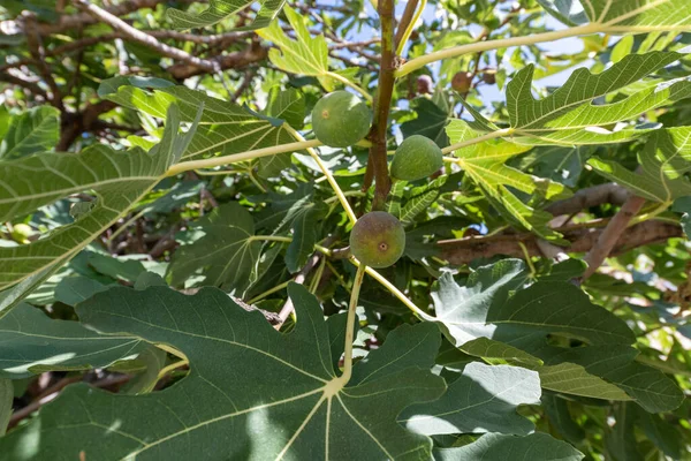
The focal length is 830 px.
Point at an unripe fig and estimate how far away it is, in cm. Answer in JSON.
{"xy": [341, 119], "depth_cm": 52.9}
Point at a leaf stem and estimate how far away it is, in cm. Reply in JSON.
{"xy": [496, 45], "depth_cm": 52.3}
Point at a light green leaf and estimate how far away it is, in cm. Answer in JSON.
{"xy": [212, 122], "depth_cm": 59.7}
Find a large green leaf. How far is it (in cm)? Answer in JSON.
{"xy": [543, 322], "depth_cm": 59.6}
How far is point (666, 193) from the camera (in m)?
0.678
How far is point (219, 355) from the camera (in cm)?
48.6
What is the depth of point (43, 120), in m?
0.674
